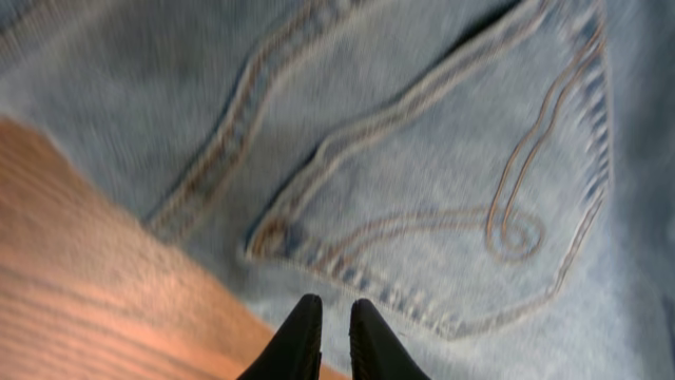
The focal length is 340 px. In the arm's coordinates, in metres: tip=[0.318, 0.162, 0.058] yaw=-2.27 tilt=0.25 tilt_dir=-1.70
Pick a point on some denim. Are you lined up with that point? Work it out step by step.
Denim: pixel (399, 152)
Spot straight below the gripper: (306, 220)
Offset right in the picture ≈ 0.043 m
Offset up in the picture ≈ 0.030 m
Picture right, in the arm's axes = (cos(yaw), sin(yaw)) = (cos(-2.27), sin(-2.27)) = (-0.644, -0.765)
Picture up, in the arm's axes = (-sin(yaw), cos(yaw)) = (0.765, -0.644)
Move = offset right × picture right + offset up × picture up = 0.043 × (-0.644, -0.765) + 0.030 × (0.765, -0.644) = (-0.005, -0.052) m
Target = tip + move = (0.318, 0.162) + (-0.005, -0.052) = (0.313, 0.110) m
Length of the move = √((-0.005)² + (-0.052)²) = 0.052 m
Lined up (within 0.02 m)? 0.052 ≥ 0.02, so no
